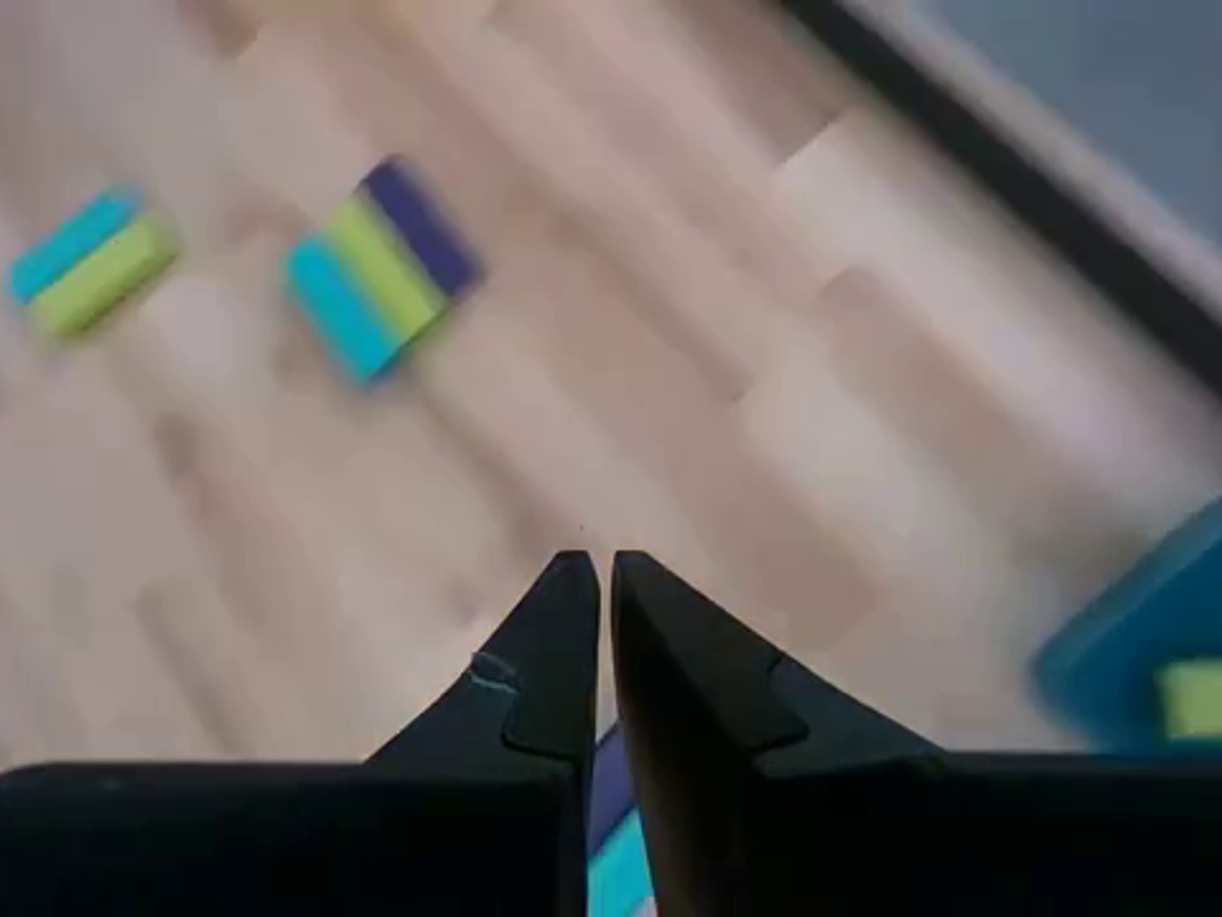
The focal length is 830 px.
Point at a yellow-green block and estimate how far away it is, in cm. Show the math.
Location: (131, 255)
Endpoints: (39, 330), (163, 233)
Apparent size = √((163 - 39)² + (330 - 233)²) = 157 px
Actual size ≈ 8.0 cm
Depth = focal length × actual size / apparent size = 830 × 8.0 / 157 = 42.3 cm
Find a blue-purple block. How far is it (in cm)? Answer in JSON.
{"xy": [444, 253], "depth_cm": 37.4}
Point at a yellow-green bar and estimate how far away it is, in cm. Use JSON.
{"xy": [403, 294], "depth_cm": 37.3}
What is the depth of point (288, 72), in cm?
42.8
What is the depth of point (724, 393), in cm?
34.9
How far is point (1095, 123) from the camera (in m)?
0.335
